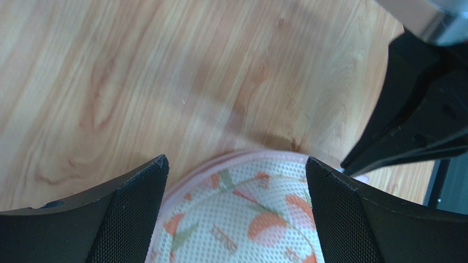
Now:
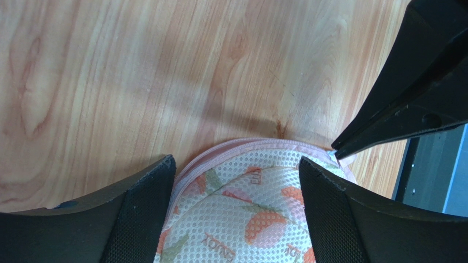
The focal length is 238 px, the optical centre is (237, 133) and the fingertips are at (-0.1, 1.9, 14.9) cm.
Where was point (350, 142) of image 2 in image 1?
[355, 161]
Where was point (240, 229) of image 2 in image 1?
[244, 225]
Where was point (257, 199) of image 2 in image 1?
[262, 201]
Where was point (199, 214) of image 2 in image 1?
[210, 206]
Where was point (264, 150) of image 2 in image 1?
[274, 160]
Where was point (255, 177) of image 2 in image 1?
[262, 182]
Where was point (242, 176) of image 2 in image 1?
[252, 180]
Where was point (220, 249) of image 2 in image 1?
[224, 240]
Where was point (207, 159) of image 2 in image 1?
[223, 161]
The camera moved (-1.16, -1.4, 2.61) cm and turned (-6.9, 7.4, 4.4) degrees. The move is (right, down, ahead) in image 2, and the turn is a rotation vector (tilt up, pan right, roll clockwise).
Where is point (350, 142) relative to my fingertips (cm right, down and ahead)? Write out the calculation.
Same point in image 1: (355, 161)
Lens distortion: small
Corrected for the turn = (355, 161) rotated by (6.9, -7.4, -4.4) degrees = (319, 124)
Disparity in x = 319 - 350 = -31 px
Pixels from centre = 319 - 237 = 82 px
Depth = (focal length * move right - pixels from centre * move ahead) / disparity = (238 * (-1.16) - 82 * 2.61) / (-31) = (-276.08 - 214.02) / (-31) = -490.1 / (-31) = 15.8 cm
Right of the camera = (x - centre x) * depth / focal length = (350 - 237) * 15.8 / 238 = 7.5 cm
Down from the camera = (y - centre y) * depth / focal length = (142 - 133) * 15.8 / 238 = 0.6 cm
From the fingertips = (right, down, depth) - fingertips = (7.5, 0.6, 15.8) - (-0.1, 1.9, 14.9) = (7.6, -1.3, 0.9) cm
Between the fingers? no
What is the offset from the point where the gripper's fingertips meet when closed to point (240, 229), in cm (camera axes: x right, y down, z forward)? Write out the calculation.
Same point in image 1: (244, 225)
Lens distortion: small
Corrected for the turn = (244, 225) rotated by (6.9, -7.4, -4.4) degrees = (219, 194)
Disparity in y = 194 - 229 = -35 px
Pixels from centre = 194 - 133 = 61 px
Depth = (focal length * move down - pixels from centre * move ahead) / disparity = (238 * (-1.4) - 61 * 2.61) / (-35) = (-333.2 - 159.21) / (-35) = -492.41 / (-35) = 14.1 cm
Right of the camera = (x - centre x) * depth / focal length = (240 - 237) * 14.1 / 238 = 0.2 cm
Down from the camera = (y - centre y) * depth / focal length = (229 - 133) * 14.1 / 238 = 5.7 cm
From the fingertips = (right, down, depth) - fingertips = (0.2, 5.7, 14.1) - (-0.1, 1.9, 14.9) = (0.3, 3.8, -0.8) cm
Between the fingers? maybe
